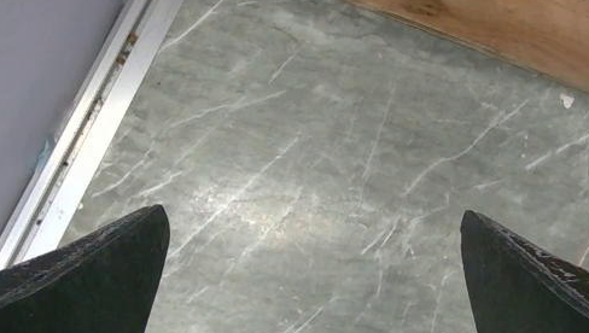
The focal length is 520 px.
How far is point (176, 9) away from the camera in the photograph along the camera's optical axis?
1.426 feet

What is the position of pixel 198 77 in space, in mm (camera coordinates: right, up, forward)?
(-76, 71, 423)

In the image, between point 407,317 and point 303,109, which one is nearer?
point 407,317

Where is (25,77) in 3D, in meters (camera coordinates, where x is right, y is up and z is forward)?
(-0.193, 0.064, 0.390)

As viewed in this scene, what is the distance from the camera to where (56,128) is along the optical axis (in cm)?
44.5

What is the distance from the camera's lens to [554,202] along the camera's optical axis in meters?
0.402

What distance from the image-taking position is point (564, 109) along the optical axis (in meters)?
0.413

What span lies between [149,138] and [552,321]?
14.53 inches

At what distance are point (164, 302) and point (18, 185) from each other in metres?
0.159

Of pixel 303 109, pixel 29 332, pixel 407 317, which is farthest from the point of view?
pixel 303 109

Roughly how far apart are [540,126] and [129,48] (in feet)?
1.140

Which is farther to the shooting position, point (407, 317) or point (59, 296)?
point (407, 317)

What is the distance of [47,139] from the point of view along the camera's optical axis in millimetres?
445

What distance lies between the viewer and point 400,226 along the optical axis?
15.80 inches

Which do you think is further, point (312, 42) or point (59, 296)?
point (312, 42)

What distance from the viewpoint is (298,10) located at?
43.0cm

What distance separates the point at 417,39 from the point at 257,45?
0.431 ft

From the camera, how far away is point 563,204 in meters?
0.401

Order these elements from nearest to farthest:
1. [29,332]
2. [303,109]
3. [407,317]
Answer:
1. [29,332]
2. [407,317]
3. [303,109]

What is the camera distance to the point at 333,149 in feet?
1.350

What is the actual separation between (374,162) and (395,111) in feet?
0.148

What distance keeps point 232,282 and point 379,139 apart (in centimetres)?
15.9

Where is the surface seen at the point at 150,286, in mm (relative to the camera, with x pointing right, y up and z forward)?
(-38, -32, 141)
